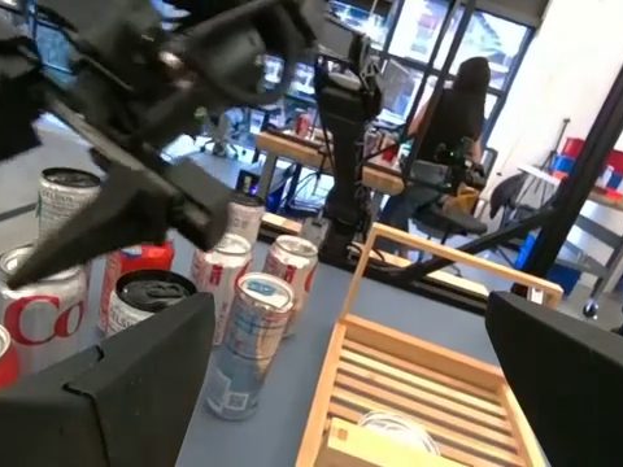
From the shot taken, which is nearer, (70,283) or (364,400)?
(70,283)

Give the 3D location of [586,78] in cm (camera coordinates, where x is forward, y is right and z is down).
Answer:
(356.7, 234.7, -132.8)

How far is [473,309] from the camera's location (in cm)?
77.0

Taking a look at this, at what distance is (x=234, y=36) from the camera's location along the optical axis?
0.766ft

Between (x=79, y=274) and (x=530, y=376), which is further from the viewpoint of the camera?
(x=79, y=274)

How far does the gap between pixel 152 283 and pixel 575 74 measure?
4.317m

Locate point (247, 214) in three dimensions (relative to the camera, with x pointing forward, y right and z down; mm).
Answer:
(505, -77, -22)

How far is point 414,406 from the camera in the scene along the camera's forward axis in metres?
0.481

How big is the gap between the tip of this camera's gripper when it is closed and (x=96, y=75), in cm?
18.9

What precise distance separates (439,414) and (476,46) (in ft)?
13.978

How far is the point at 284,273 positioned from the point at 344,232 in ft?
1.021

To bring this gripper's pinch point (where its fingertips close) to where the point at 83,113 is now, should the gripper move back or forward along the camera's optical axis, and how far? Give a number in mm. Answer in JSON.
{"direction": "forward", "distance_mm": 112}

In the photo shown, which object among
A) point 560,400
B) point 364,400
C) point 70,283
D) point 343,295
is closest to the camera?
point 560,400

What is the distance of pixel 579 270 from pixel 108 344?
11.401 ft

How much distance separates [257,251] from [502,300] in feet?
2.234

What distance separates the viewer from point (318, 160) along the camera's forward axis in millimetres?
1979

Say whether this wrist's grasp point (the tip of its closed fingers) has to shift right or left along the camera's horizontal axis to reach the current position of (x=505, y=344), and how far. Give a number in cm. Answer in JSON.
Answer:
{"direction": "right", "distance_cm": 3.5}

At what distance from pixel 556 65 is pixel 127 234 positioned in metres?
4.380

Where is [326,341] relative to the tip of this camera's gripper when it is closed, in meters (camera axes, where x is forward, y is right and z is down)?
(0.453, 0.009, 0.125)

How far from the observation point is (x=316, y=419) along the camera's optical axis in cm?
40.0

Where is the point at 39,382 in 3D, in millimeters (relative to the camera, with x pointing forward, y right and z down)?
(62, -40, 22)

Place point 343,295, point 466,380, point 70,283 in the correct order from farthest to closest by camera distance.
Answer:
point 343,295
point 466,380
point 70,283

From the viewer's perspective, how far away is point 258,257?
744 mm

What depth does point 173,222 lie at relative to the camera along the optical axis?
0.750ft

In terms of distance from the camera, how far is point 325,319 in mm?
610

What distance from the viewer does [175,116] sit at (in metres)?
0.228

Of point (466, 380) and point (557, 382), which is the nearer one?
point (557, 382)
